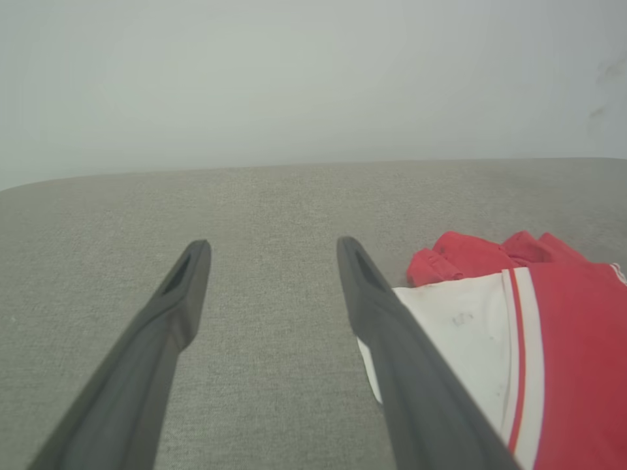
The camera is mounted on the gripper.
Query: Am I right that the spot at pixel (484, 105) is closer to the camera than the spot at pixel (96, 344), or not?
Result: No
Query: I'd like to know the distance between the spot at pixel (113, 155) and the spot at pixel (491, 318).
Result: 66.1 cm
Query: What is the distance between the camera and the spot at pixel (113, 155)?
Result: 58.8 cm
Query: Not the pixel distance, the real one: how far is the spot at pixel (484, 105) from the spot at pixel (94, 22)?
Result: 71.2 cm
